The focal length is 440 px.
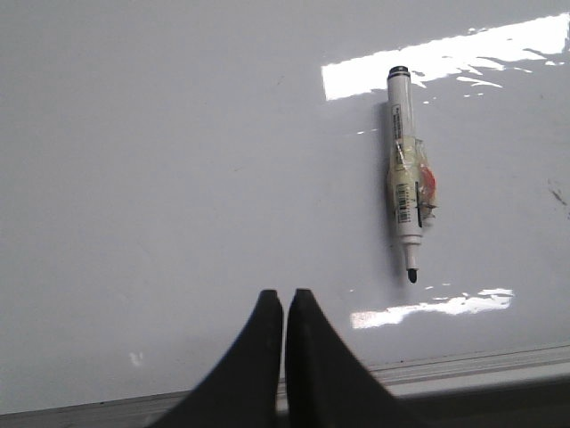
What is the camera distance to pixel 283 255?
276mm

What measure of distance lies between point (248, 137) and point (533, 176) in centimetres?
18.6

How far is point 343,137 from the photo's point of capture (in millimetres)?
298

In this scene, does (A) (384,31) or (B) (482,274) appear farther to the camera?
(A) (384,31)

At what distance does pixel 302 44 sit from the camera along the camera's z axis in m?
0.324

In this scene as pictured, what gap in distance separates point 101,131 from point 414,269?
23.0 cm

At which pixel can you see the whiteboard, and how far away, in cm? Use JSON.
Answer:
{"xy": [161, 178], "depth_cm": 29.8}

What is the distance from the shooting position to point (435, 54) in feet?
1.027

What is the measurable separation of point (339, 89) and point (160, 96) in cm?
12.8

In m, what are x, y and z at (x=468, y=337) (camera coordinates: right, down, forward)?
(0.106, 0.082, 0.257)

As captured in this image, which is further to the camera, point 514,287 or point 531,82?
point 531,82

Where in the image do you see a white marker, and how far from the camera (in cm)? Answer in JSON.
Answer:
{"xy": [407, 174], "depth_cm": 26.2}

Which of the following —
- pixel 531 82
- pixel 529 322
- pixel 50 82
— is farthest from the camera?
pixel 50 82

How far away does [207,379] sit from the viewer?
0.238ft

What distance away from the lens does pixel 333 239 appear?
27.8cm

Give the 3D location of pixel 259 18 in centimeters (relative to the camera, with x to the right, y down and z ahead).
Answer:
(-1.9, -13.4, 33.3)

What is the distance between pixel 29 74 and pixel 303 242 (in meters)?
0.239

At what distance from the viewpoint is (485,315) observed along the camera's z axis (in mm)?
260

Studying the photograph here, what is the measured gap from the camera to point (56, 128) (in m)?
0.314
